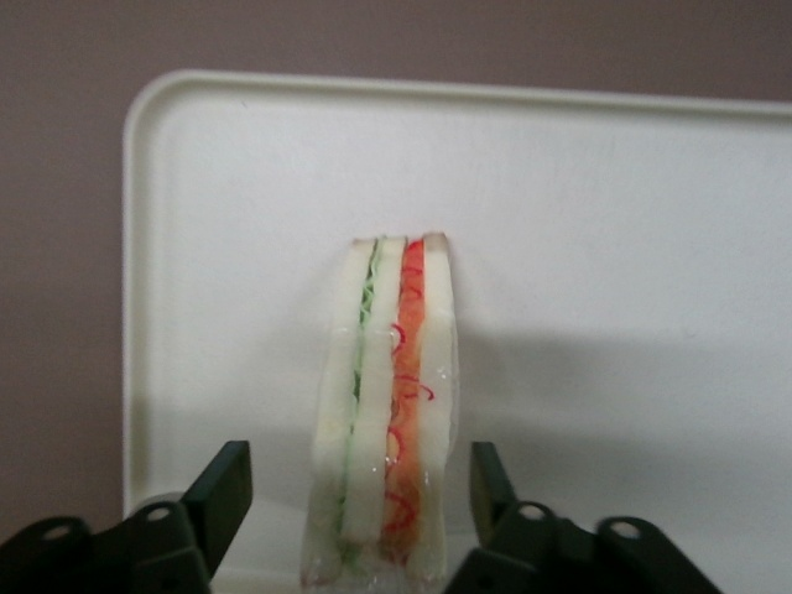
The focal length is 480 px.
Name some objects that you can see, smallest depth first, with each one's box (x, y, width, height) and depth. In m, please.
- wrapped sandwich: [301, 234, 156, 359]; 0.175 m
- white plastic tray: [125, 72, 667, 521]; 0.234 m

